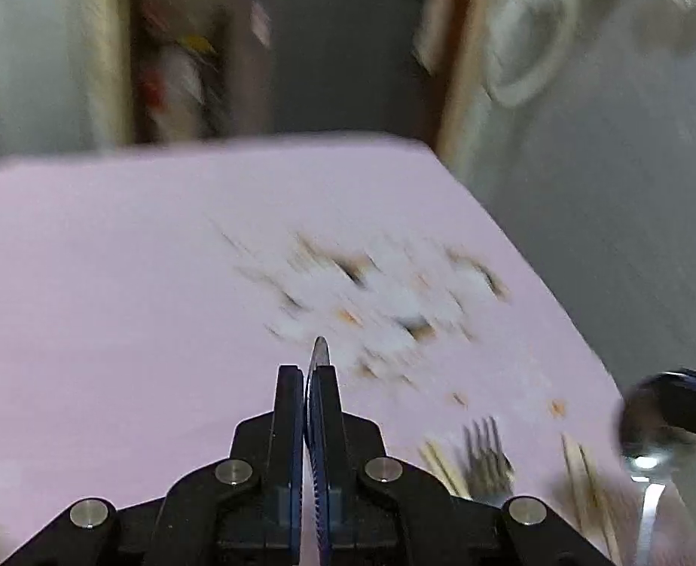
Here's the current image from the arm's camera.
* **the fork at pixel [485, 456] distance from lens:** 0.24 metres.
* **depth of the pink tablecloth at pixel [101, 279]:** 0.29 metres.
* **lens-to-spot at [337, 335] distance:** 0.30 metres.
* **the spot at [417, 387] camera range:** 0.28 metres.
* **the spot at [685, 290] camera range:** 0.60 metres.
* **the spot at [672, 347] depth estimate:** 0.64 metres.
